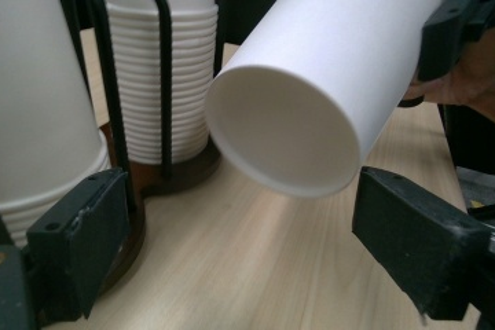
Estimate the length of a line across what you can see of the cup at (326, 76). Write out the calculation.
True span ≈ 5.0 cm
Edges: (252, 33), (389, 114)
Apparent span = √((389 − 252)² + (114 − 33)²) = 159 px
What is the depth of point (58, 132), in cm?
11.6
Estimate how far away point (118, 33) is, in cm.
16.4
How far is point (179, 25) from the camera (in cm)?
16.1
